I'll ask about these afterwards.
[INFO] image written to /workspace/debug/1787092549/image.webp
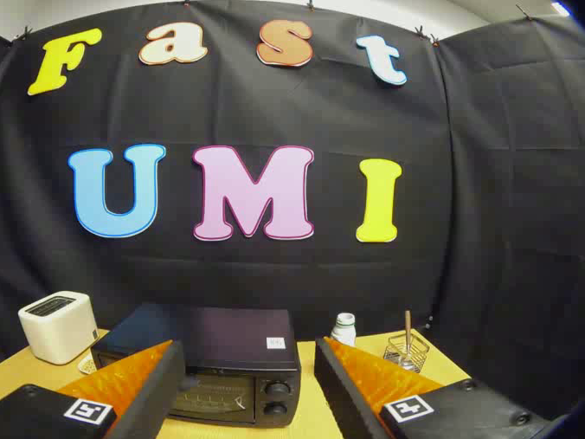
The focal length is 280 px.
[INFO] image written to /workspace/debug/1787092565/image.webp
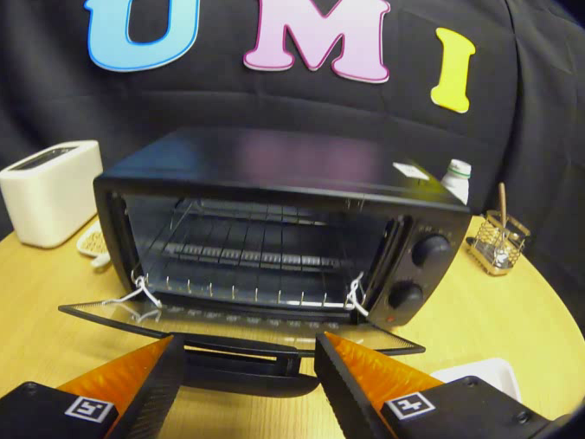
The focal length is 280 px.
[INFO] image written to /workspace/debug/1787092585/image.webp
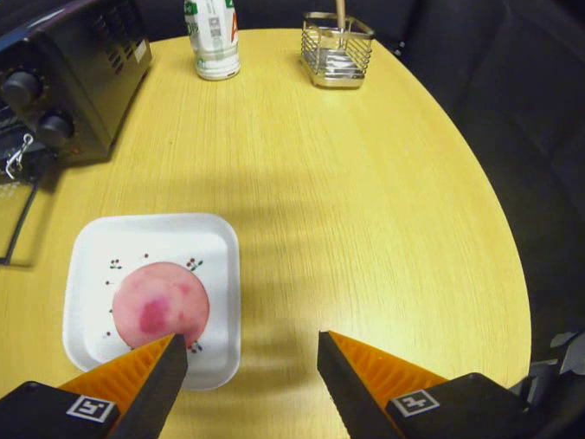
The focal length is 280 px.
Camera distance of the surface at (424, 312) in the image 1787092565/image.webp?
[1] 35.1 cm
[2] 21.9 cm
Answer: 1
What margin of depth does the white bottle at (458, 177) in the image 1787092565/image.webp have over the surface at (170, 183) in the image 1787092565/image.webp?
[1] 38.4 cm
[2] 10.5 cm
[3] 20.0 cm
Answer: 3
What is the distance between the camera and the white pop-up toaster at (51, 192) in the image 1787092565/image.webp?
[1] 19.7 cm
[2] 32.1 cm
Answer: 2
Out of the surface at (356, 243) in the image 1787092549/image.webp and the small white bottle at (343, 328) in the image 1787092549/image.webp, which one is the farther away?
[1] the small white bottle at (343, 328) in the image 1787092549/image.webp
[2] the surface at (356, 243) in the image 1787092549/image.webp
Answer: 2
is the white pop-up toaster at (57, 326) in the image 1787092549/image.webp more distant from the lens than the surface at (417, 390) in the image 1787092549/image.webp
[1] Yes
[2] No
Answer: 1
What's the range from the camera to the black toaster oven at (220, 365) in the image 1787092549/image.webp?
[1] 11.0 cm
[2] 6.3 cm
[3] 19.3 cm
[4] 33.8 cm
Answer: 4
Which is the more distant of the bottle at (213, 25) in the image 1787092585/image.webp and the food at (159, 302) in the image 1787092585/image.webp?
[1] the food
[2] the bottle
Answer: 2
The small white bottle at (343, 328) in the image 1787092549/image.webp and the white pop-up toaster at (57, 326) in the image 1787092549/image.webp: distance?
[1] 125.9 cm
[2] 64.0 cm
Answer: 2
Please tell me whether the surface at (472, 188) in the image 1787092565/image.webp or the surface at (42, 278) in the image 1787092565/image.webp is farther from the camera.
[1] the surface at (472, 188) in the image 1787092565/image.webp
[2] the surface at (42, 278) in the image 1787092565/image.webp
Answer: 1
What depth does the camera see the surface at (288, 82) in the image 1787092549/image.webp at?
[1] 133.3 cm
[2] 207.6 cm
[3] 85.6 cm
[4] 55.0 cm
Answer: 3
